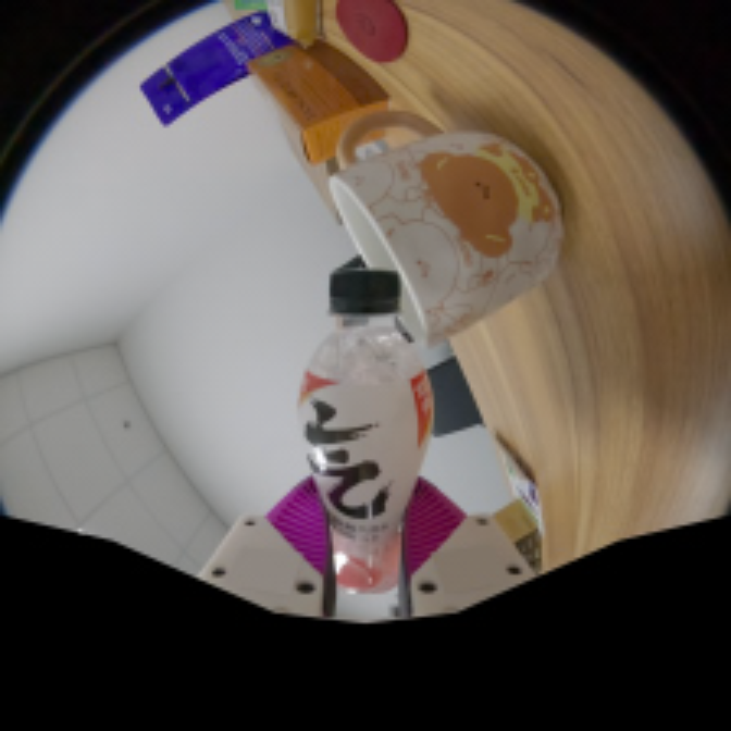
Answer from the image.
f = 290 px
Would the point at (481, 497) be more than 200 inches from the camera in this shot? No
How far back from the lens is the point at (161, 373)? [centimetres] Around 159.7 centimetres
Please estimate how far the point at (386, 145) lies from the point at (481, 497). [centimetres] Around 209.9 centimetres
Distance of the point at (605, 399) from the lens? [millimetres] Around 122 millimetres
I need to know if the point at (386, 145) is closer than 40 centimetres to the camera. Yes
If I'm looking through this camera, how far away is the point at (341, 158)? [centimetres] Around 11.2 centimetres
